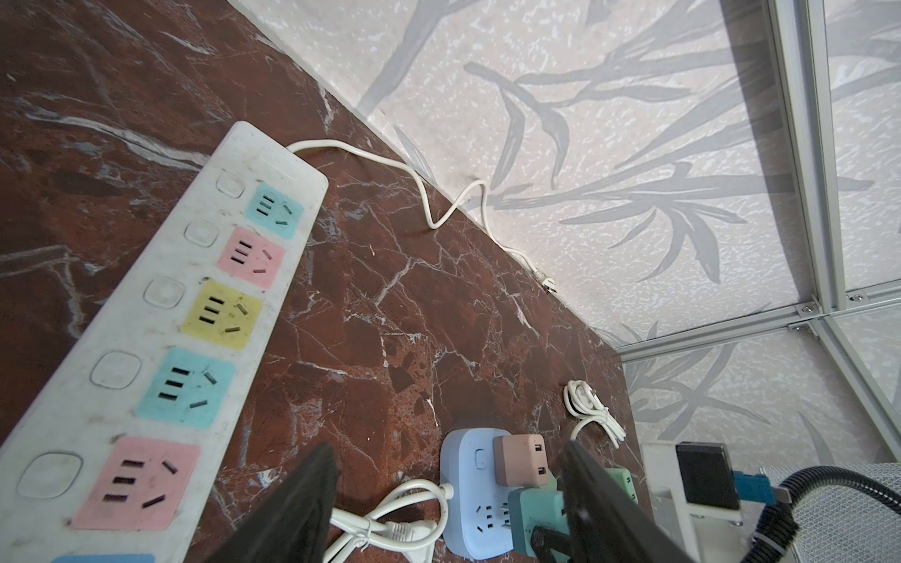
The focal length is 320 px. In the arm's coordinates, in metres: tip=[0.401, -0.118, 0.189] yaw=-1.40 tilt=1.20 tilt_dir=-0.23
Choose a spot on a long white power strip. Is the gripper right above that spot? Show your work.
Long white power strip: pixel (160, 341)
Going straight down, the gripper lands at: (244, 481)
Gap right in the image ≈ -0.070 m
Gap up in the image ≈ 0.059 m
Image right, in the arm's axes = (cos(yaw), sin(yaw)) = (cos(-1.40), sin(-1.40)) = (0.170, -0.985)
Image up, in the arm's axes = (-sin(yaw), cos(yaw)) = (0.985, 0.170)
Move = gap right × image right + gap up × image up = -0.070 × (0.170, -0.985) + 0.059 × (0.985, 0.170) = (0.046, 0.079) m
New position = tip + move = (0.401, -0.118) + (0.046, 0.079) = (0.447, -0.039) m
Distance to move = √(0.046² + 0.079²) = 0.091 m
Lined up (within 0.02 m)? 0.091 ≥ 0.02, so no
